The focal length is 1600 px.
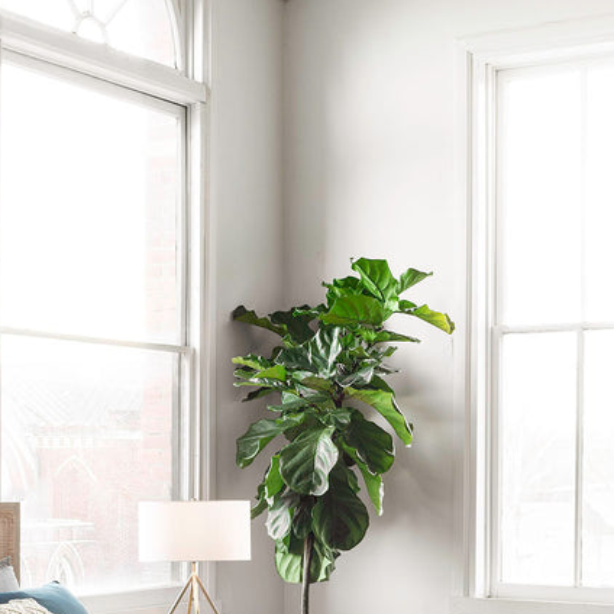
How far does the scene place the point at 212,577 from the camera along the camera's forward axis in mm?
7168

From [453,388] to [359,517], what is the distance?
2.64 ft

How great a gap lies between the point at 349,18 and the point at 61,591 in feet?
11.6

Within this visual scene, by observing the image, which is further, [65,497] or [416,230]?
[416,230]

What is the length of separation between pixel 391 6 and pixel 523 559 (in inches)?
105

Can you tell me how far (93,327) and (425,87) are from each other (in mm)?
2046

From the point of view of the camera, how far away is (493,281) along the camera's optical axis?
7384 mm

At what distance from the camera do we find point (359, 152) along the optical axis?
7732 millimetres

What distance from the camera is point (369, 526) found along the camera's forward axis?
7.44 m

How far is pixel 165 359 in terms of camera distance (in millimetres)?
7075

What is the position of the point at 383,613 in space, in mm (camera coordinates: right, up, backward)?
(353, -1425, -7431)

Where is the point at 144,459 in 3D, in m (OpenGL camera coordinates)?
(-0.70, -0.66, -6.88)

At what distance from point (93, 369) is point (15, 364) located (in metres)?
0.51

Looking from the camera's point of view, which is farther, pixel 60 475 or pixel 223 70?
pixel 223 70

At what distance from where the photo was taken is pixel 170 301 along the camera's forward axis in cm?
711

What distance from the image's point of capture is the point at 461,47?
24.6 ft

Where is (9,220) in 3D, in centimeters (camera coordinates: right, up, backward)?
(-116, 34, -619)

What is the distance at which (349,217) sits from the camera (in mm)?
7738

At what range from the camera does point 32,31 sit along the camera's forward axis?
6226mm

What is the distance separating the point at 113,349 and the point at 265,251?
1.29 metres
